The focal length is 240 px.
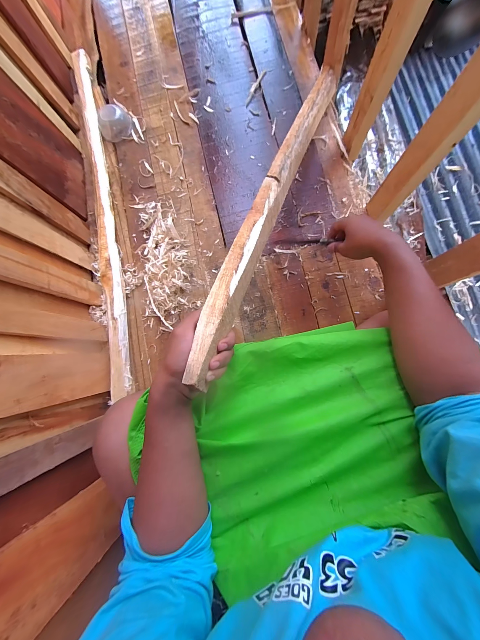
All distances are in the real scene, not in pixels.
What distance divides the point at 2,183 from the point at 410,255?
69.5 centimetres

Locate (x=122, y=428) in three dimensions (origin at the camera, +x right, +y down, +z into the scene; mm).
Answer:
(-174, 160, 351)

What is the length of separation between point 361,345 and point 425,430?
0.13 m

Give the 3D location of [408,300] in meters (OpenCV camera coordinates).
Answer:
(0.247, -0.028, 0.347)

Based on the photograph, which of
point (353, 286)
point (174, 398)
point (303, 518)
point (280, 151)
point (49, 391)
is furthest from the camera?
point (353, 286)

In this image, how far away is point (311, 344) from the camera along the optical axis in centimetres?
36.8

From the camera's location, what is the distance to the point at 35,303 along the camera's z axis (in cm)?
44.7

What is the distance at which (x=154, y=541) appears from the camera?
11.28 inches

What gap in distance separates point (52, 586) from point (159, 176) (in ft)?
2.72

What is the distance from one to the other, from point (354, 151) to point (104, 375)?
0.80m

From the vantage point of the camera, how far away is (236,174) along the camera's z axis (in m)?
0.62

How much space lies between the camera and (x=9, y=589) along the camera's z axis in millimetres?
290

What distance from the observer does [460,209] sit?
1.05 m

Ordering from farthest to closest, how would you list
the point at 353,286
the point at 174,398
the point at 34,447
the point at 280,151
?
the point at 353,286, the point at 280,151, the point at 34,447, the point at 174,398

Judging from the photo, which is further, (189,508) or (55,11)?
(55,11)

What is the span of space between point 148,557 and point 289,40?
116.1cm

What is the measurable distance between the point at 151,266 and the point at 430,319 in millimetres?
561

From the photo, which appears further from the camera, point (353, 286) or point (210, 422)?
point (353, 286)

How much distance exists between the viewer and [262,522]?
0.34m

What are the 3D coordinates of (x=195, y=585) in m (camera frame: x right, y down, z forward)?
(-0.050, 0.302, 0.269)

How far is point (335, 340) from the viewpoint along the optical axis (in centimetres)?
37.3

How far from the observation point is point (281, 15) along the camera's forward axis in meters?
0.69

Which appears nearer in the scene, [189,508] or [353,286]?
[189,508]
